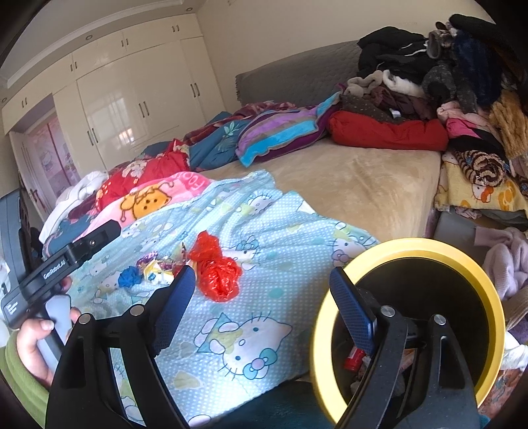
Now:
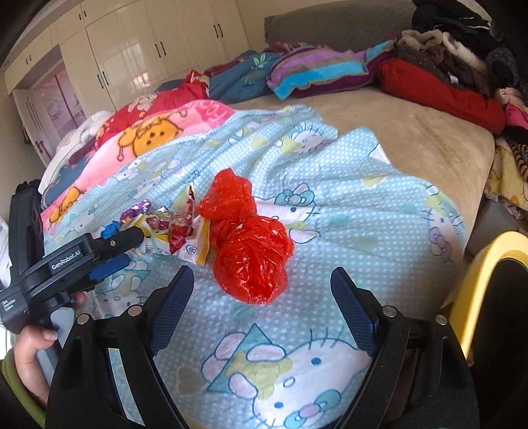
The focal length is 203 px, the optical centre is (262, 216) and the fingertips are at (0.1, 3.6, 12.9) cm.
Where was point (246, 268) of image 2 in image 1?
[214, 281]
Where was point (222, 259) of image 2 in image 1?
[203, 278]
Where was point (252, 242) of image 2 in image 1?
[217, 268]
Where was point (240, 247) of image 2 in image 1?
[211, 271]
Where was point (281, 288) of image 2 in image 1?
[235, 292]
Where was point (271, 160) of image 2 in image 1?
[234, 221]
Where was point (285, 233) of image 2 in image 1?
[236, 264]
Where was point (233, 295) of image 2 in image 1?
[210, 296]
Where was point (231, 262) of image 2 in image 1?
[207, 279]
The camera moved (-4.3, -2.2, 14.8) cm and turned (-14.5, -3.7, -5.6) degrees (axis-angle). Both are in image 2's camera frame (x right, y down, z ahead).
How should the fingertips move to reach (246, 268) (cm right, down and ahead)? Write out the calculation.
Same point in image 1: (214, 281)
Lens distortion: too large to triangulate
Depth: about 14.1 cm
Right of the camera = (x - centre x) * depth / focal length = (246 - 262) * 14.1 / 203 = -1.1 cm
Down from the camera = (y - centre y) * depth / focal length = (268 - 216) * 14.1 / 203 = 3.6 cm
Offset = (right, down, depth) - fingertips = (-1.1, 3.6, 14.1) - (0.1, 3.6, 12.9) = (-1.2, 0.0, 1.2) cm
If I closed now, would that point be between the fingertips? maybe
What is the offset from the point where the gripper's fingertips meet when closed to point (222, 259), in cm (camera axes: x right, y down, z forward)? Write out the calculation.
Same point in image 1: (203, 278)
Lens distortion: too large to triangulate
Depth: about 15.0 cm
Right of the camera = (x - centre x) * depth / focal length = (222 - 262) * 15.0 / 203 = -3.0 cm
Down from the camera = (y - centre y) * depth / focal length = (259 - 216) * 15.0 / 203 = 3.2 cm
Offset = (right, down, depth) - fingertips = (-3.0, 3.2, 15.0) - (0.1, 3.6, 12.9) = (-3.1, -0.4, 2.1) cm
If I closed now, would that point be between the fingertips? no
